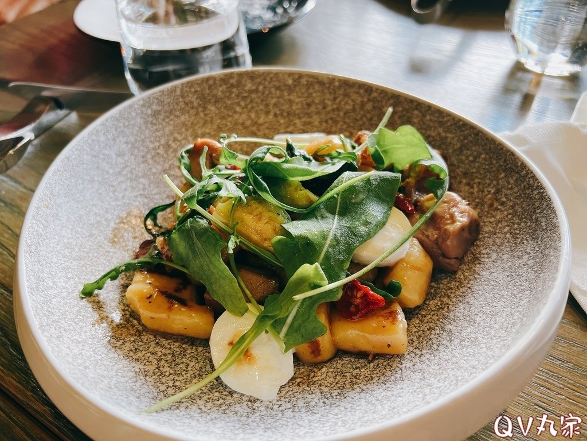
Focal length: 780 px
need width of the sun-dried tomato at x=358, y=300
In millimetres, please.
Approx. 19 mm.
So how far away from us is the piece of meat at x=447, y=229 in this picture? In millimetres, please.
Approx. 350 mm.
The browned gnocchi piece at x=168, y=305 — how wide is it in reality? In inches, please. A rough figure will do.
Approx. 1 in.
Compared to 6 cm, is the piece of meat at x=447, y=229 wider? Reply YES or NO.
NO.
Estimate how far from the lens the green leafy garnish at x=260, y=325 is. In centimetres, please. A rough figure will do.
Approx. 31 cm.
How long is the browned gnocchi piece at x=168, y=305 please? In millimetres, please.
Approx. 40 mm.
